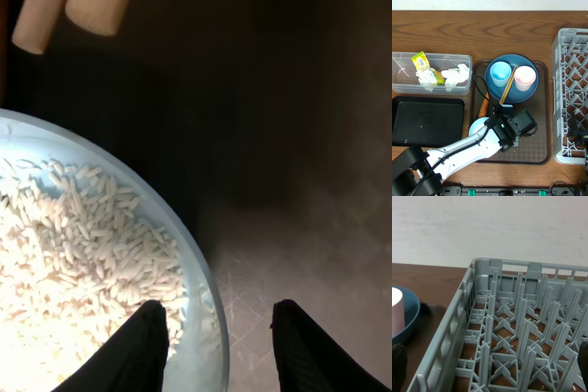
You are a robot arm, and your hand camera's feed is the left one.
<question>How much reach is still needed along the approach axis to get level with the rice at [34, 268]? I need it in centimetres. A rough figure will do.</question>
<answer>2 centimetres</answer>
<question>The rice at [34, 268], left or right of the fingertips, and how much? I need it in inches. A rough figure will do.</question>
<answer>Left 2 inches</answer>
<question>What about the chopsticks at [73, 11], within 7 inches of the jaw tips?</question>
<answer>Yes</answer>
